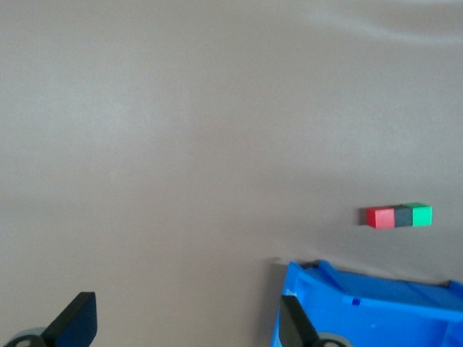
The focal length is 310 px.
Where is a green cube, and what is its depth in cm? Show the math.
Location: (423, 211)
Endpoints: (417, 203), (417, 225)
Span in pixels = 225 - 203 = 22 px
True span ≈ 4.2 cm
Distance = focal length * true span / span in pixels = 310 * 4.2 / 22 = 59.2 cm
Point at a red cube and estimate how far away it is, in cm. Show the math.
Location: (379, 216)
Endpoints: (380, 207), (380, 228)
Span in pixels = 228 - 207 = 21 px
True span ≈ 3.9 cm
Distance = focal length * true span / span in pixels = 310 * 3.9 / 21 = 57.6 cm
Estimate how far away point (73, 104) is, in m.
0.58
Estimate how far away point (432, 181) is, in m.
0.58
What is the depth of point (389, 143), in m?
0.58
